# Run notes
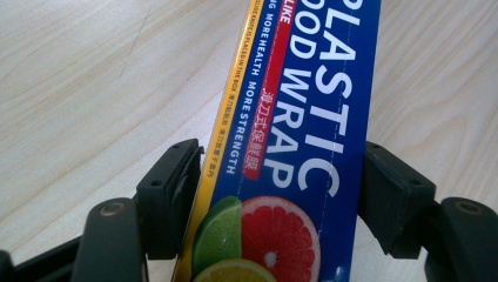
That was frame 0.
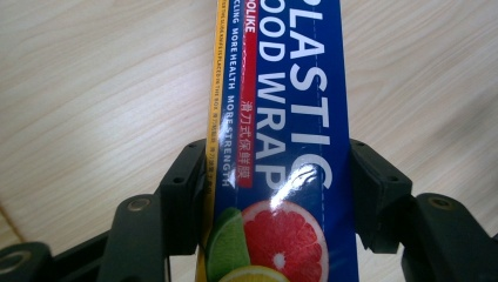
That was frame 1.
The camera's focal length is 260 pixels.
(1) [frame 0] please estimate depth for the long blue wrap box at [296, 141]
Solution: 3.2 inches
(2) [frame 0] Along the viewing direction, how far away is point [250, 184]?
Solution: 3.0 inches
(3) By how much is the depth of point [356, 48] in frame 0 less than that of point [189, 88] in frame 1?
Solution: 5.2 inches
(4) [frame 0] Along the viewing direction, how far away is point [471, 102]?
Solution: 6.5 inches
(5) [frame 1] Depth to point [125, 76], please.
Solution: 8.4 inches
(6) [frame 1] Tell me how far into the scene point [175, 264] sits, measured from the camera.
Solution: 9.1 inches
